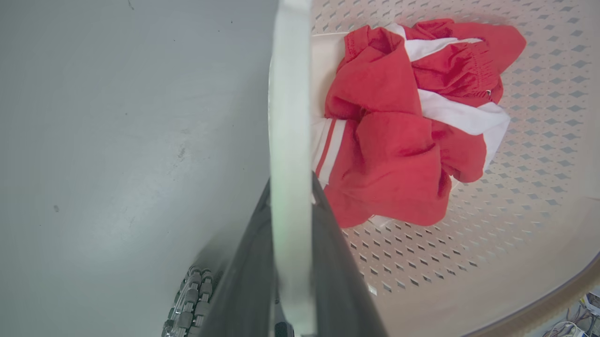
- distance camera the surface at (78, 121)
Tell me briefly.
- Roughly 39.1 cm.
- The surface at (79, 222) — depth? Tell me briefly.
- Estimated at 40.8 cm.
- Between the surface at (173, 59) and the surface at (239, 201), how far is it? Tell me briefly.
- approx 30.3 cm
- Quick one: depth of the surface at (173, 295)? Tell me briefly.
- Roughly 46.6 cm from the viewpoint.
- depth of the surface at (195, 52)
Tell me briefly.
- That's 42.8 cm.
